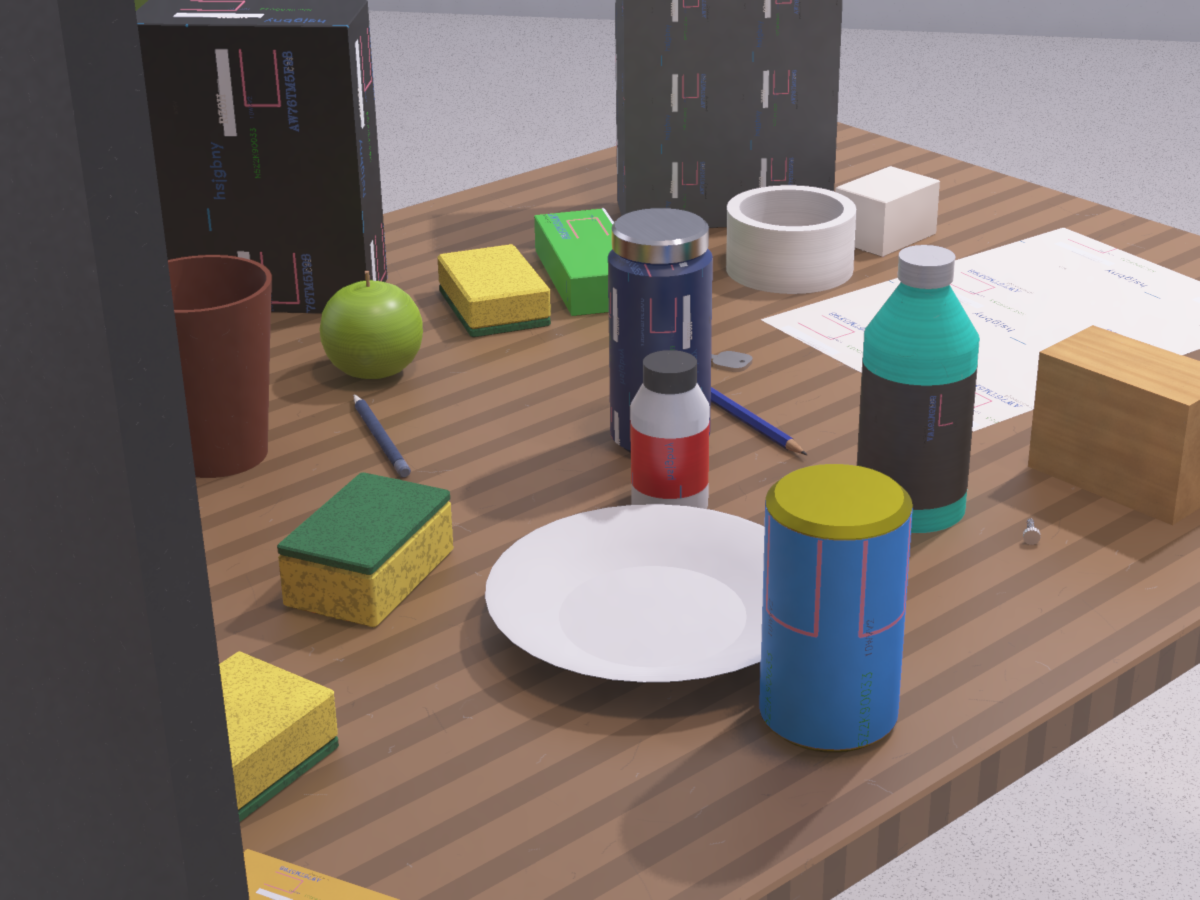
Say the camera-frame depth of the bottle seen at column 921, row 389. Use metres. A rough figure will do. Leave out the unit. 1.0
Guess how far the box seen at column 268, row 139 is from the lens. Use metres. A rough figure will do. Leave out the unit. 1.3
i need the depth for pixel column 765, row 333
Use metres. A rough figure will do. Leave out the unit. 1.3
